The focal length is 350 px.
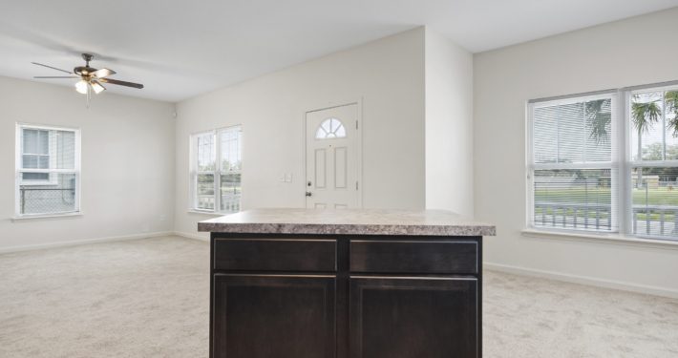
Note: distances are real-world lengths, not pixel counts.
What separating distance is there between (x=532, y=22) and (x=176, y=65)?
457 centimetres

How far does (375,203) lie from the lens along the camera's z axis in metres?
4.16

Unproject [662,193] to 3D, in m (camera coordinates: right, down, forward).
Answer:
(3.18, 0.14, 3.44)

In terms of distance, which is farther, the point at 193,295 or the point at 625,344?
the point at 193,295

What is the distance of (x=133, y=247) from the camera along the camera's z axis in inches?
232

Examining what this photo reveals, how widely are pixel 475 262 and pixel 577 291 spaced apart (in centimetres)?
268

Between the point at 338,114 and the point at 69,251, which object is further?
the point at 69,251

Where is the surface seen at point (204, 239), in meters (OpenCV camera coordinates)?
(-2.47, 1.11, 6.45)

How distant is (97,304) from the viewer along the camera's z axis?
3178mm

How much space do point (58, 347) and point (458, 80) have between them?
454 cm

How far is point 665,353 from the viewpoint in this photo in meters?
2.26

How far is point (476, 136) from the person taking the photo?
457cm

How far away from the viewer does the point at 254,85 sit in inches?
223

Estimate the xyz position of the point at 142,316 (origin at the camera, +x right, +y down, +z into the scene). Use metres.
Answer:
(-1.62, 1.13, 2.89)

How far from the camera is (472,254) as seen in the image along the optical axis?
1624 mm

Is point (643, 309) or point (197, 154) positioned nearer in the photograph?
point (643, 309)

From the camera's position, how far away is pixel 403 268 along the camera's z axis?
64.7 inches

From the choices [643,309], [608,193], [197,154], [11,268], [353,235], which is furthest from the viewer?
[197,154]

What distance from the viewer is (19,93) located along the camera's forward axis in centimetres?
556

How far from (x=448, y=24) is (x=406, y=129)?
3.88 ft

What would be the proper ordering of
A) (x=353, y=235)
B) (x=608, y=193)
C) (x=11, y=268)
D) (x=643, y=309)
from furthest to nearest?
1. (x=11, y=268)
2. (x=608, y=193)
3. (x=643, y=309)
4. (x=353, y=235)

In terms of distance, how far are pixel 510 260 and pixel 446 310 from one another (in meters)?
3.11

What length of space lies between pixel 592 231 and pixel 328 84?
352cm
